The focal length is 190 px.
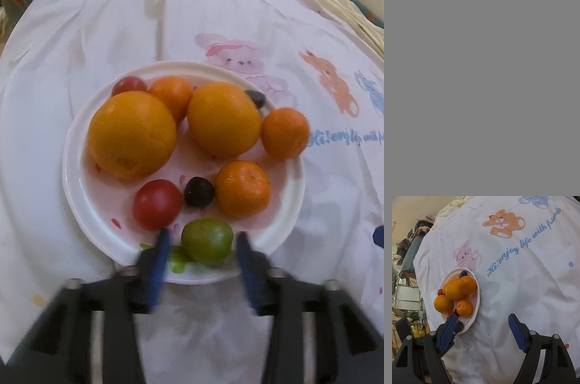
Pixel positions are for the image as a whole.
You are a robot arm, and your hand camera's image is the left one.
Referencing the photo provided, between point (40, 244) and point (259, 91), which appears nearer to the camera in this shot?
point (40, 244)

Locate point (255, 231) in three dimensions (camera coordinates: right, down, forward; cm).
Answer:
(4.8, 3.0, 13.9)

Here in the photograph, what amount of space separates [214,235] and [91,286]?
7.2 centimetres

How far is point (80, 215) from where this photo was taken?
0.358 ft

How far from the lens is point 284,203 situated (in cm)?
14.5

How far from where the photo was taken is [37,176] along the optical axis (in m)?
0.12

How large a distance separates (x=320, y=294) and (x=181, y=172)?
0.13m

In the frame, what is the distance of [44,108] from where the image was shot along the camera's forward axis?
13.4cm

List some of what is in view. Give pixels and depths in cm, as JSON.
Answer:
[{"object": "white plate", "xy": [75, 186], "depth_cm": 11.6}, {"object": "green fruit", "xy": [207, 241], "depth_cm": 10.8}]

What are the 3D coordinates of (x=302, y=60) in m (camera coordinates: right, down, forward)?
(0.168, -0.203, 0.211)

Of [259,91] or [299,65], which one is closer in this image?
[259,91]

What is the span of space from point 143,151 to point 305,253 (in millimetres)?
155

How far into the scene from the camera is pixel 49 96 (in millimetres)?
139

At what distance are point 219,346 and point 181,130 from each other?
0.19 metres

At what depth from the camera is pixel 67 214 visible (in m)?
0.12

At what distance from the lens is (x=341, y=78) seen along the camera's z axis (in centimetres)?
22.1

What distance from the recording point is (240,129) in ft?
0.42

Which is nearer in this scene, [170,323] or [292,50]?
[170,323]
